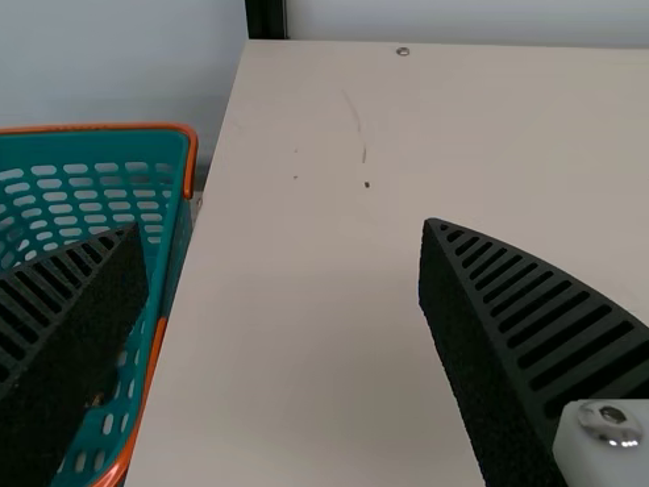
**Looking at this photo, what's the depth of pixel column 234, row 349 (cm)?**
31.2

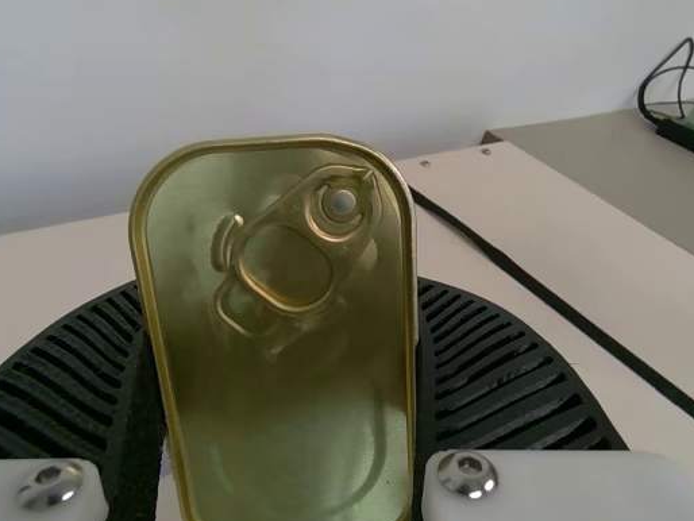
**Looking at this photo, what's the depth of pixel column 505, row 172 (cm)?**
71.7

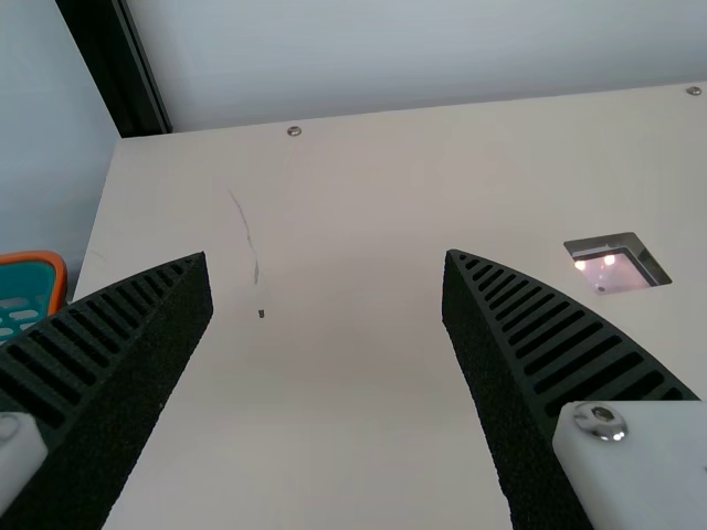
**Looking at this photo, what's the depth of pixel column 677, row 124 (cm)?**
42.8

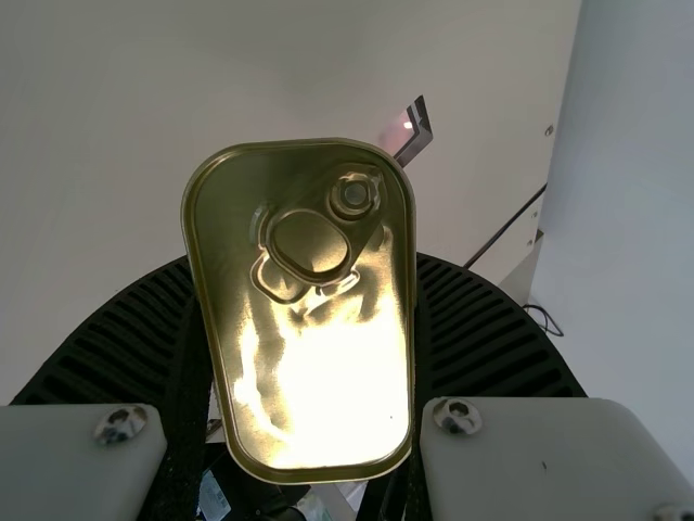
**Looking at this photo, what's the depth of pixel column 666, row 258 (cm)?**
64.3

